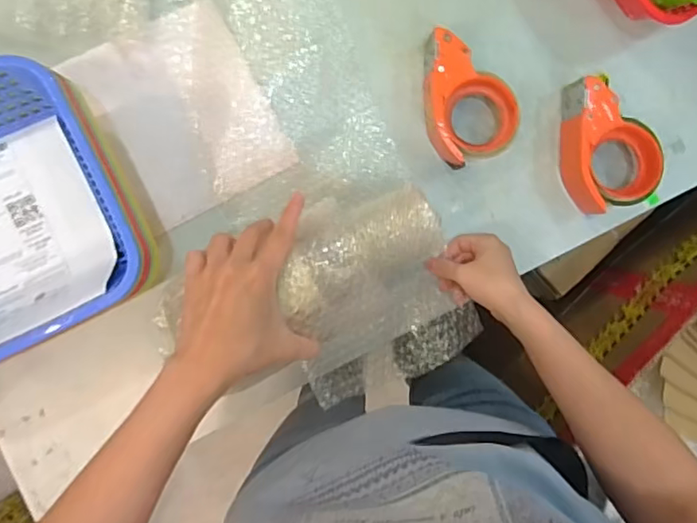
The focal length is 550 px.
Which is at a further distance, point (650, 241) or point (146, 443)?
point (650, 241)

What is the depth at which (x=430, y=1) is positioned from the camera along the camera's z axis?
586 millimetres

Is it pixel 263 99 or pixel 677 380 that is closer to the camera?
pixel 263 99

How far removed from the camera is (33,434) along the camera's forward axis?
619 millimetres

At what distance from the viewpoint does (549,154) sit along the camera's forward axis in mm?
594

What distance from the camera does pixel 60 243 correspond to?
556 millimetres

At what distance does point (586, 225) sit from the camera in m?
0.59

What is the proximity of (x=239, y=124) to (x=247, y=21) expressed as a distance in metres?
0.11

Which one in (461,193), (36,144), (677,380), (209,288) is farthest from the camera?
(677,380)

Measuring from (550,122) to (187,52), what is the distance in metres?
0.41

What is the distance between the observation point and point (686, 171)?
58.7 centimetres

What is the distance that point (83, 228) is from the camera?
544mm

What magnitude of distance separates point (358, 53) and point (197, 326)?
0.33 meters

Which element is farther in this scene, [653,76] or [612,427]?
[653,76]

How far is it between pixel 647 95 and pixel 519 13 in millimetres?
182

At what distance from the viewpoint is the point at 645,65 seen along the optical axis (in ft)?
1.92

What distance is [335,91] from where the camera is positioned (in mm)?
580

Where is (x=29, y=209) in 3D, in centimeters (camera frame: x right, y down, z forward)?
(-29.1, -5.3, 55.5)

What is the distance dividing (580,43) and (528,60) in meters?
0.07

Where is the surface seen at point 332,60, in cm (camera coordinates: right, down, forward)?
(-1.5, -21.7, 57.2)

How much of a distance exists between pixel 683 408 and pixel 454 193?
1.727 ft

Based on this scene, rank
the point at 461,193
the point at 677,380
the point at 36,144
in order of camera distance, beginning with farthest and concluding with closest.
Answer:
1. the point at 677,380
2. the point at 461,193
3. the point at 36,144

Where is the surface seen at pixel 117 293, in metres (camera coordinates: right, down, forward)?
(-0.186, 0.022, 0.492)
